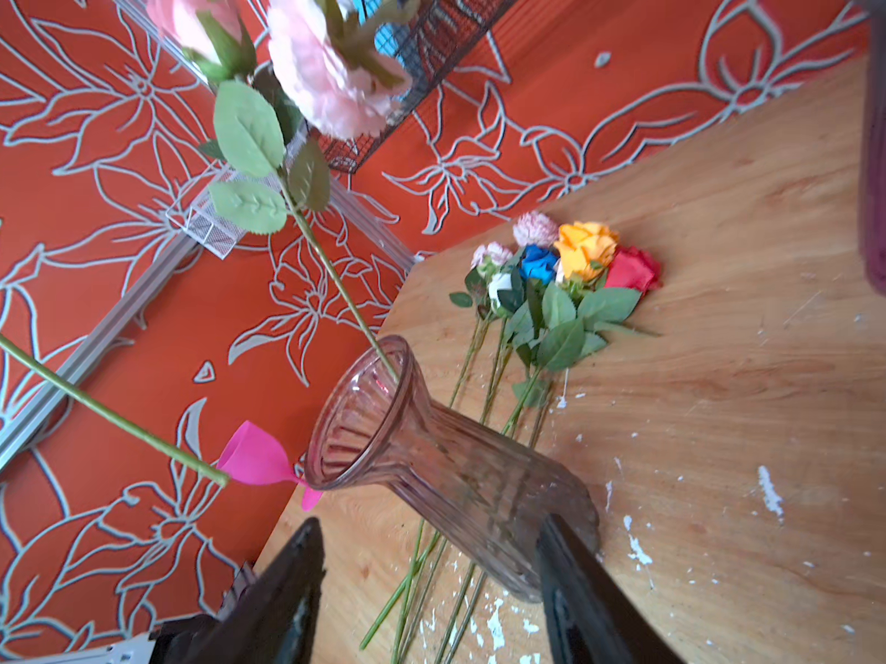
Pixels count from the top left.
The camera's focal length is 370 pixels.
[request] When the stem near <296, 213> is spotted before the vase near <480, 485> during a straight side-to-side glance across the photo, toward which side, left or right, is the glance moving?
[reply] right
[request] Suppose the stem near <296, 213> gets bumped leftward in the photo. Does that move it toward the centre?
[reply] no
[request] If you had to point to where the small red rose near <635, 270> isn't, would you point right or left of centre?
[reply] left
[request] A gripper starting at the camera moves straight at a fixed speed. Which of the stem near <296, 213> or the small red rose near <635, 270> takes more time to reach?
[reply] the small red rose
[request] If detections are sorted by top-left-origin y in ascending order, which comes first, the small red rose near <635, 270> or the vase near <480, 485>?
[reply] the small red rose
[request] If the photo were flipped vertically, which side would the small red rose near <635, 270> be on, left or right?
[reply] right
